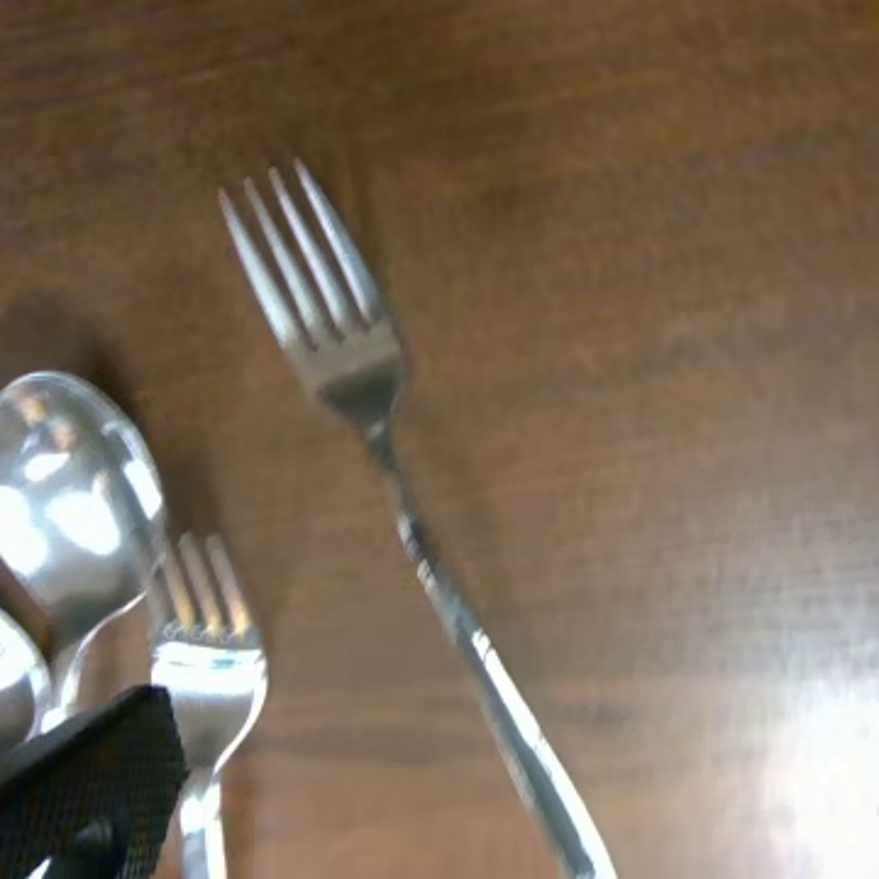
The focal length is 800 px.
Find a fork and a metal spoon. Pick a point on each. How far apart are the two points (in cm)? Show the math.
Fork: pixel (325, 313), depth: about 18.0 cm
Metal spoon: pixel (64, 467), depth: about 18.1 cm
Gap in the image plane: about 7.0 cm
Depth gap = 18.1 - 18.0 = 0.1 cm
Straight-line distance = sqrt(gap in the image plane^2 + depth gap^2) = sqrt(7.0^2 + 0.1^2) = 7.0 cm
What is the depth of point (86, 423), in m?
0.18
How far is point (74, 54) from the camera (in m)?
0.17
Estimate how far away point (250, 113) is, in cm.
17.1
